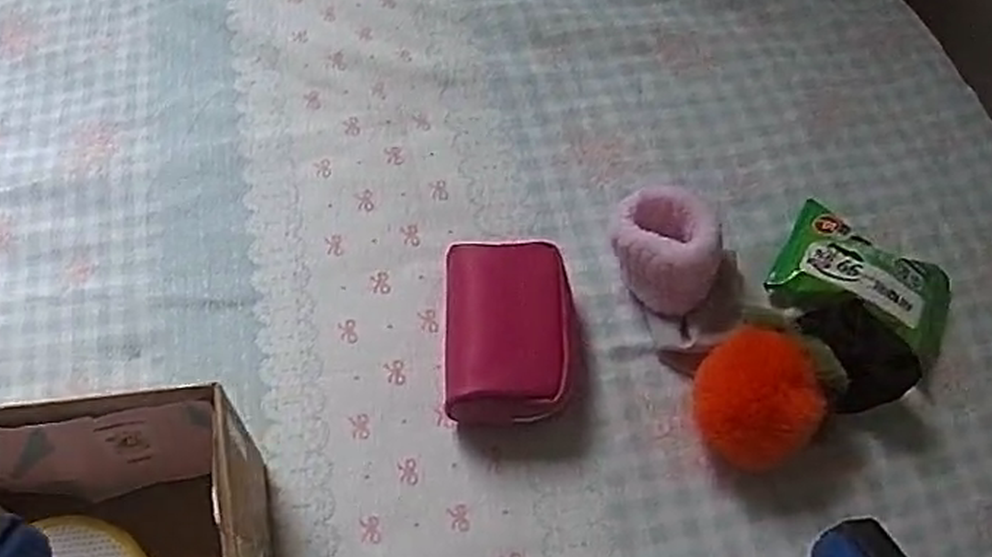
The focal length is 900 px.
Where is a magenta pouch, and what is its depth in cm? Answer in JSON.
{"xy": [506, 331], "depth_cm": 48.1}
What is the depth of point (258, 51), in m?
0.653
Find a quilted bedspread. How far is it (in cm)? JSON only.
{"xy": [161, 153], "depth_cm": 61.3}
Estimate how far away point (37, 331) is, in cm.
54.8
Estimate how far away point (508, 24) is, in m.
0.646
